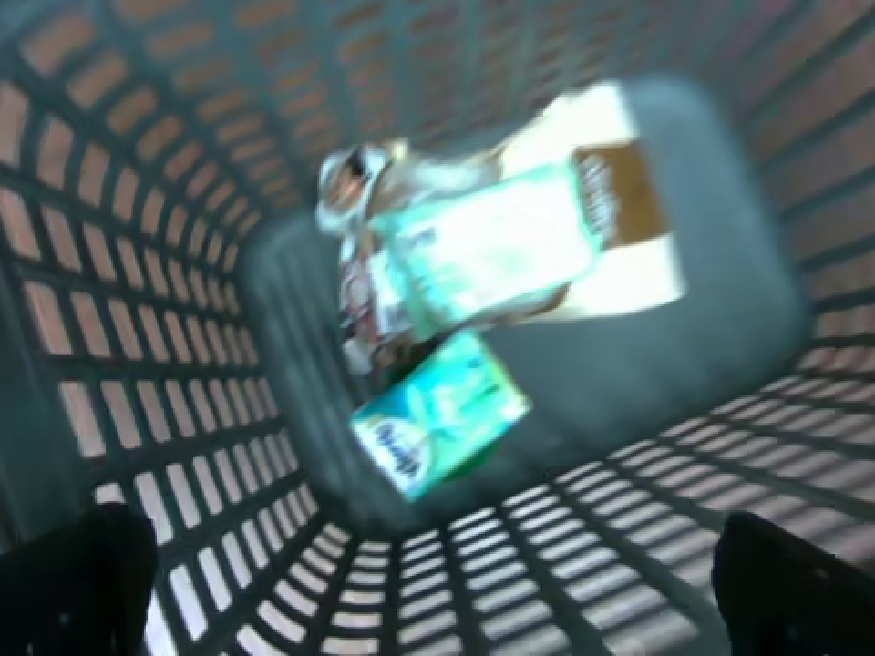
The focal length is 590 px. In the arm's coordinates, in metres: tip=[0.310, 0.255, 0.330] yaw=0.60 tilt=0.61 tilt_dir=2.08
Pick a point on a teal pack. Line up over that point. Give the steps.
Teal pack: at (445, 412)
Spot straight below the gripper: (400, 460)
Offset right in the image ~ 0.021 m
Offset up in the image ~ 0.023 m
Image right, in the arm's axes = (cos(yaw), sin(yaw)) = (cos(0.60), sin(0.60)) = (0.825, 0.565)
Image up, in the arm's axes = (-sin(yaw), cos(yaw)) = (-0.565, 0.825)
Move = offset right * image right + offset up * image up = 0.021 * (0.825, 0.565) + 0.023 * (-0.565, 0.825) = (0.004, 0.031) m
Target = tip + move = (0.310, 0.255) + (0.004, 0.031) = (0.314, 0.286) m
Distance to move = sqrt(0.004**2 + 0.031**2) = 0.031 m
Lined up to begin with (within 0.02 m)? 0.031 >= 0.02, so no
